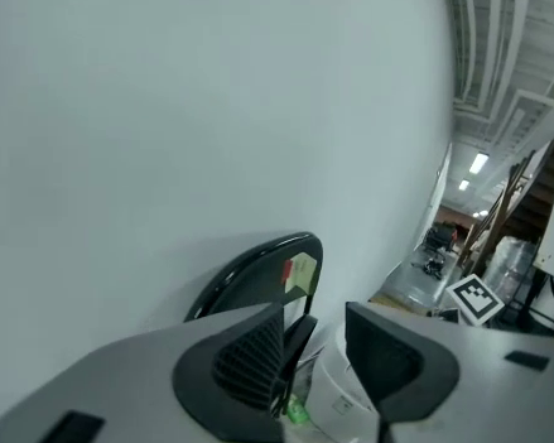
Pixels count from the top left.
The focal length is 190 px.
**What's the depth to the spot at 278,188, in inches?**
13.8 inches

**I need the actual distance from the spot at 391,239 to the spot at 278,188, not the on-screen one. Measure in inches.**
51.5 inches

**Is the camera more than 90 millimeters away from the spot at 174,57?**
yes

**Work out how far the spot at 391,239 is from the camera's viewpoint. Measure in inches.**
51.1 inches

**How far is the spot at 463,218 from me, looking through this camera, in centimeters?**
439.1 centimeters

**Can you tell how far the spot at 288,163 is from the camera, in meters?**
0.337 meters

